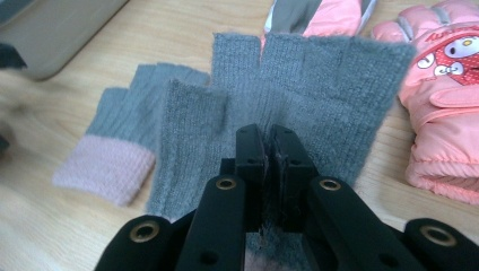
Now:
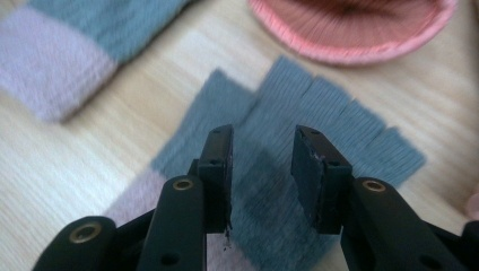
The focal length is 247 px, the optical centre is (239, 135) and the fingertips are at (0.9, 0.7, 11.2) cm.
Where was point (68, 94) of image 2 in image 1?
[131, 183]
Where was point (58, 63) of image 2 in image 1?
[119, 165]
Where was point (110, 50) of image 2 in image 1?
[149, 146]
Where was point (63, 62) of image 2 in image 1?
[123, 163]
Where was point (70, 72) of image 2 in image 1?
[129, 168]
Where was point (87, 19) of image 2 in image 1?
[130, 131]
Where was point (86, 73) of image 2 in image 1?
[139, 166]
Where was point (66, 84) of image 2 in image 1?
[128, 176]
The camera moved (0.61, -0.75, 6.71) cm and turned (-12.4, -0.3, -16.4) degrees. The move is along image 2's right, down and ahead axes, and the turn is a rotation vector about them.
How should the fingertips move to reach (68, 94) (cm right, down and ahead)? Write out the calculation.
In image 1: (131, 183)
Lens distortion: small
With the camera's turn undone = (131, 183) rotated by (12.4, 0.3, 16.4) degrees = (132, 98)
Disparity in x = 132 - 68 = 64 px
Pixels from centre = 132 - 239 = -107 px
Depth = (focal length * move right - pixels from centre * move ahead) / disparity = (247 * 0.61 - (-107) * 6.71) / 64 = (150.67 - (-717.97)) / 64 = 868.64 / 64 = 13.6 cm
Right of the camera = (x - centre x) * depth / focal length = (68 - 239) * 13.6 / 247 = -9.4 cm
Down from the camera = (y - centre y) * depth / focal length = (94 - 135) * 13.6 / 247 = -2.3 cm
Offset = (right, down, depth) - fingertips = (-9.4, -2.3, 13.6) - (0.9, 0.7, 11.2) = (-10.3, -3.0, 2.4) cm
Between the fingers? no
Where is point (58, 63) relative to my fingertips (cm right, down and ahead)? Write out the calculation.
In image 1: (119, 165)
Lens distortion: small
With the camera's turn undone = (119, 165) rotated by (12.4, 0.3, 16.4) degrees = (123, 77)
Disparity in x = 123 - 58 = 65 px
Pixels from centre = 123 - 239 = -116 px
Depth = (focal length * move right - pixels from centre * move ahead) / disparity = (247 * 0.61 - (-116) * 6.71) / 65 = (150.67 - (-778.36)) / 65 = 929.03 / 65 = 14.3 cm
Right of the camera = (x - centre x) * depth / focal length = (58 - 239) * 14.3 / 247 = -10.5 cm
Down from the camera = (y - centre y) * depth / focal length = (63 - 135) * 14.3 / 247 = -4.2 cm
Offset = (right, down, depth) - fingertips = (-10.5, -4.2, 14.3) - (0.9, 0.7, 11.2) = (-11.4, -4.9, 3.1) cm
Between the fingers? no
